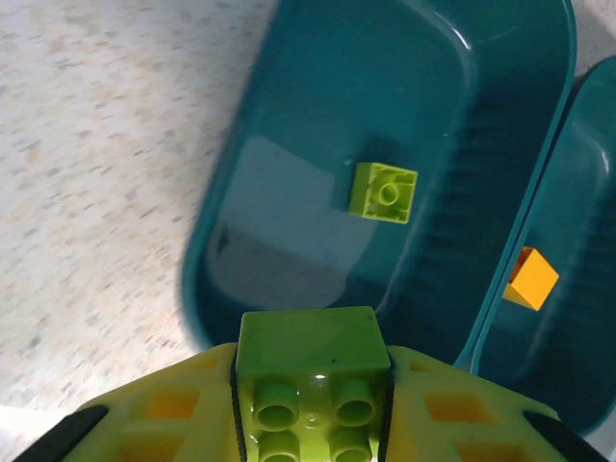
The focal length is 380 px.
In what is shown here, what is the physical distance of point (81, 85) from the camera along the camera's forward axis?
17.6 cm

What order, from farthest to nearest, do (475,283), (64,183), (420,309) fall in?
1. (420,309)
2. (475,283)
3. (64,183)

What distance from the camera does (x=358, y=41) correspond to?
223 mm

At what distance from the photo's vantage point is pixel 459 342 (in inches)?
8.23

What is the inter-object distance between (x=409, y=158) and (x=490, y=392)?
0.658ft

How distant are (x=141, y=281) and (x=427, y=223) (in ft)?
0.600

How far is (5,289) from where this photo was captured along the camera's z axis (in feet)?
0.582

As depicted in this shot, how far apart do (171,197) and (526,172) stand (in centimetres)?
19.7

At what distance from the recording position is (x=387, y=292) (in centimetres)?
25.6

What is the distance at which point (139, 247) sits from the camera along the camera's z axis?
0.646 feet

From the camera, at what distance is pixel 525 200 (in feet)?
0.680

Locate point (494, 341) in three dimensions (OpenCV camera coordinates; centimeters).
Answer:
(15.3, 9.1, 30.6)

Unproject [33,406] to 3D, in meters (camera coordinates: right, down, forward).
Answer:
(-0.140, 0.090, 0.189)

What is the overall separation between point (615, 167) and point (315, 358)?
1.210ft

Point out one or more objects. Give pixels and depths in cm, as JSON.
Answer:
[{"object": "light green brick", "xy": [308, 339], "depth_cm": 8.0}]

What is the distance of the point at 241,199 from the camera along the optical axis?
0.210 metres

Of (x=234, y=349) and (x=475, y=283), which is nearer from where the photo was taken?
(x=234, y=349)
